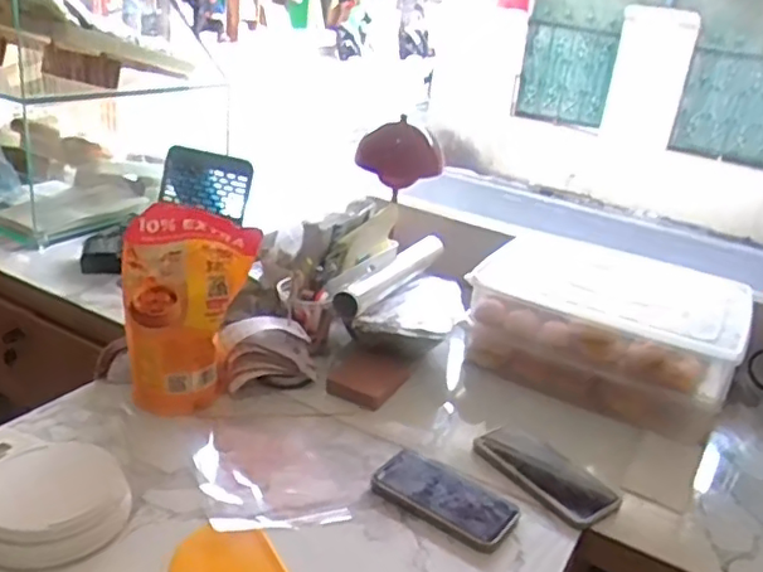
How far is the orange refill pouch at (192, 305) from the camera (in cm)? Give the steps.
Opposite edges: (203, 209), (143, 410)
Actual span across the view ~ 24.7 cm
Span in the image = sqrt((203 - 143)**2 + (410 - 209)**2) = 210 px
Focal length ~ 710 px
Depth = focal length * actual span / span in the image = 710 * 24.7 / 210 = 83.5 cm
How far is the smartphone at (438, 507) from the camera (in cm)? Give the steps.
Opposite edges: (382, 464), (507, 535)
Actual span across the view ~ 15.5 cm
Span in the image = sqrt((507 - 382)**2 + (535 - 464)**2) = 144 px
Depth = focal length * actual span / span in the image = 710 * 15.5 / 144 = 76.4 cm
